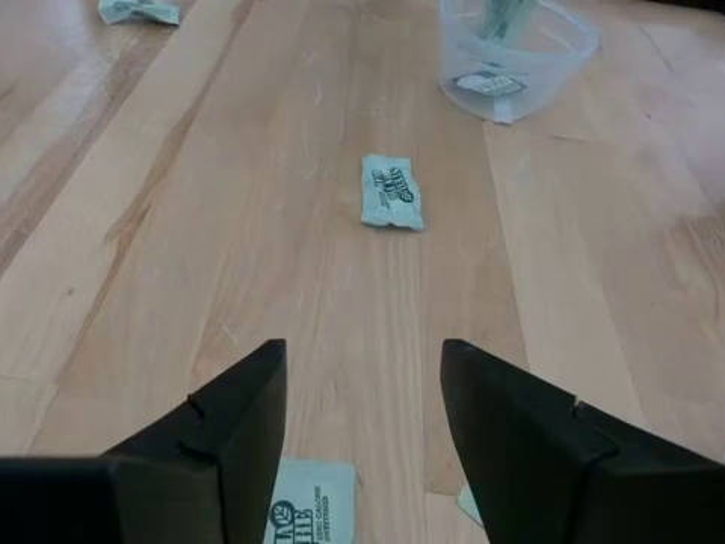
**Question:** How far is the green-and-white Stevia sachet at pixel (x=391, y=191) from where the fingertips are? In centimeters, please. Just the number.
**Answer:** 18.5

